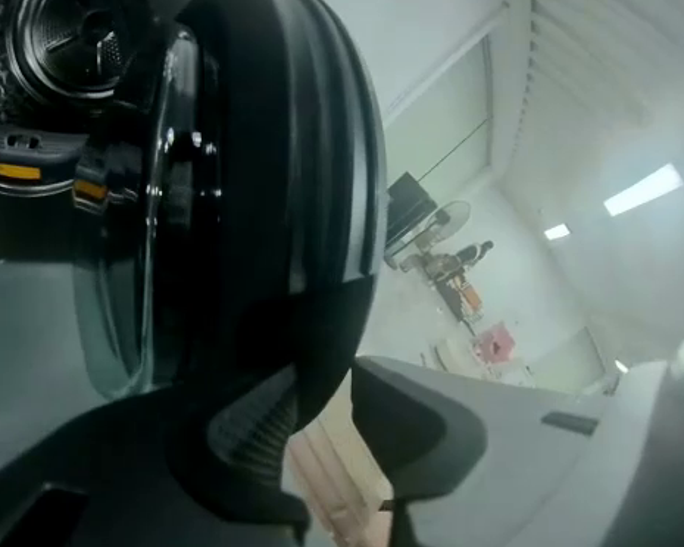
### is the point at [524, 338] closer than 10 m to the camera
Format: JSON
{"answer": true}

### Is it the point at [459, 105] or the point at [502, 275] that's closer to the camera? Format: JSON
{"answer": "point at [459, 105]"}

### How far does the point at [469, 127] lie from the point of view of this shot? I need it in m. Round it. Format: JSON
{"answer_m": 2.5}

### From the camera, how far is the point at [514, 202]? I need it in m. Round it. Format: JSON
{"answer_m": 4.5}

